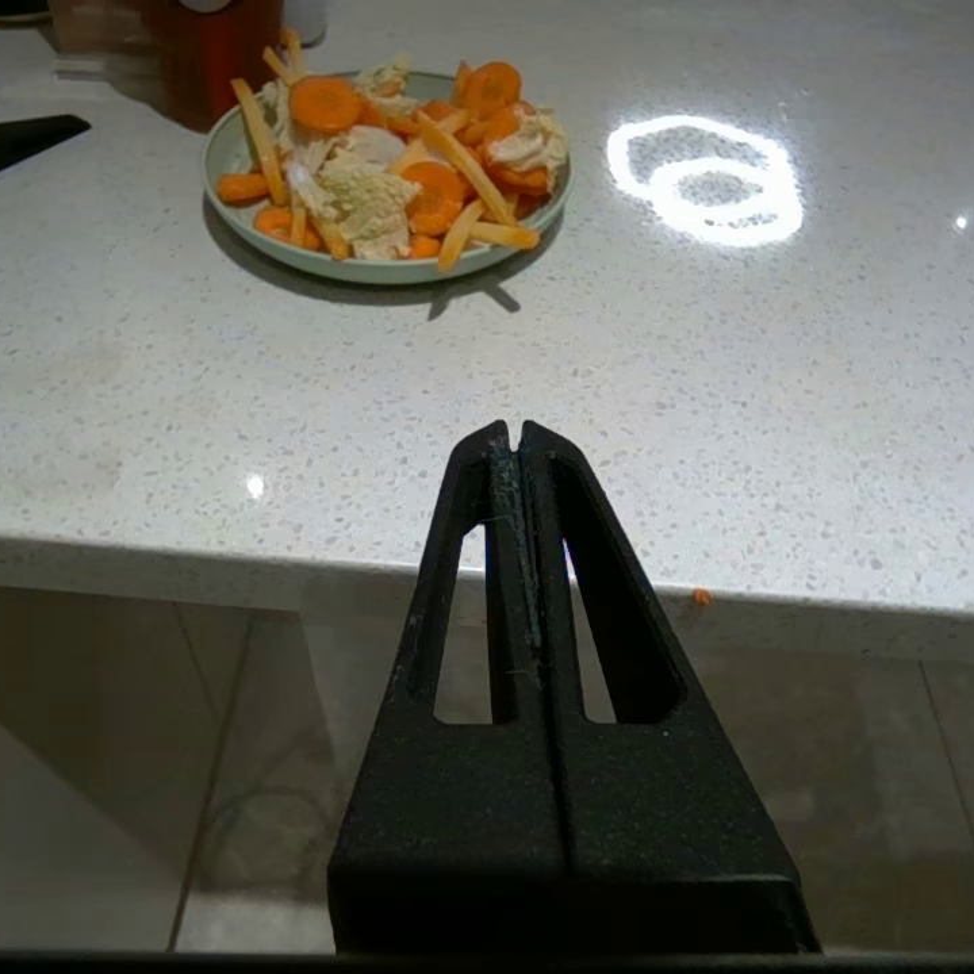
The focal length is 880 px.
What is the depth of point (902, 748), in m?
1.227
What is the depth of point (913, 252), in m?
0.481
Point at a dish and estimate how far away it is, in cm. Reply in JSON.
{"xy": [392, 194], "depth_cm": 42.9}
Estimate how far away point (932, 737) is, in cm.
124.0
